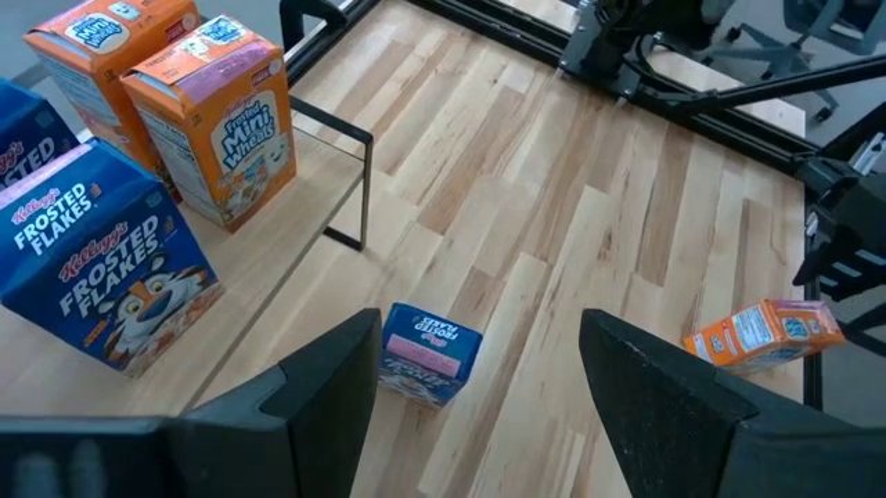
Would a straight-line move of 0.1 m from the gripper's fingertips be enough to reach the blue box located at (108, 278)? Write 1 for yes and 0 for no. 0
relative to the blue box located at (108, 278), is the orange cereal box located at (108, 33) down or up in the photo Up
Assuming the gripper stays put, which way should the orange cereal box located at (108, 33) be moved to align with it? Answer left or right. Right
